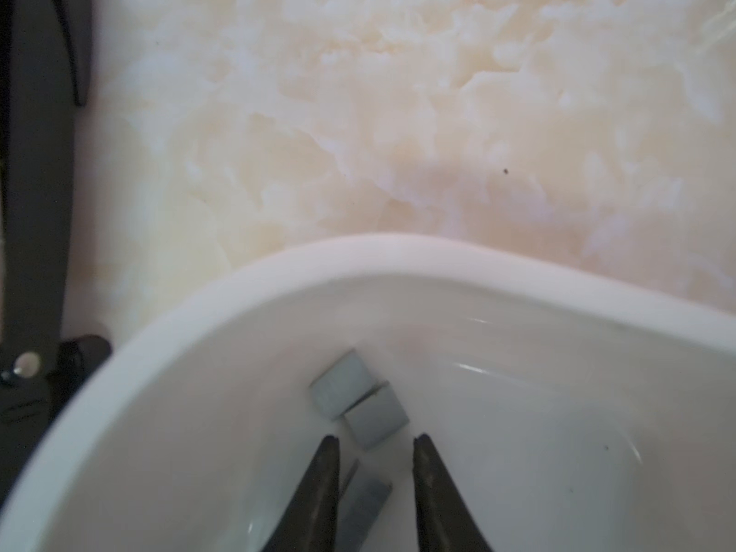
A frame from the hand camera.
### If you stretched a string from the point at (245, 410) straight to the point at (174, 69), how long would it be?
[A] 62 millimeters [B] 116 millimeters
[B]

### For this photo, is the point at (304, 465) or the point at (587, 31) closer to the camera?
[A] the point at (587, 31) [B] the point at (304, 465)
[B]

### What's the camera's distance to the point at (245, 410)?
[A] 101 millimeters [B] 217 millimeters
[A]

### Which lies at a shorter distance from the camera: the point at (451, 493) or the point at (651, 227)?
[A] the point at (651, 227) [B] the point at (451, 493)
[B]

